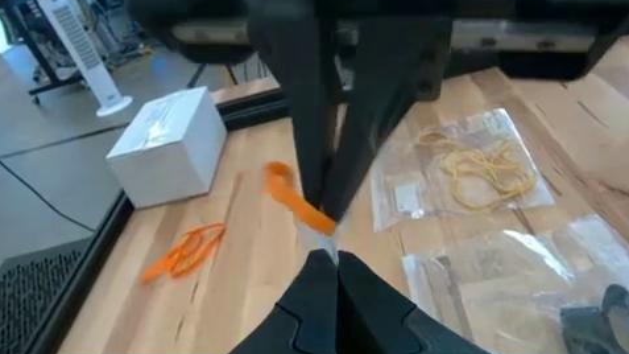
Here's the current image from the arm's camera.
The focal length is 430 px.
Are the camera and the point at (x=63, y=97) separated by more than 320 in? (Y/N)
N.
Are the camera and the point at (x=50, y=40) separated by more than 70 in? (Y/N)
Y.
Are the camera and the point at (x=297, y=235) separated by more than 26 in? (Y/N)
N.
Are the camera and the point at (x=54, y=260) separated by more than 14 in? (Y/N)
Y.
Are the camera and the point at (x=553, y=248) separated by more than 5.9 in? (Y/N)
Y.
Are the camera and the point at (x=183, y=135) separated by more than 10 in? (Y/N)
Y.
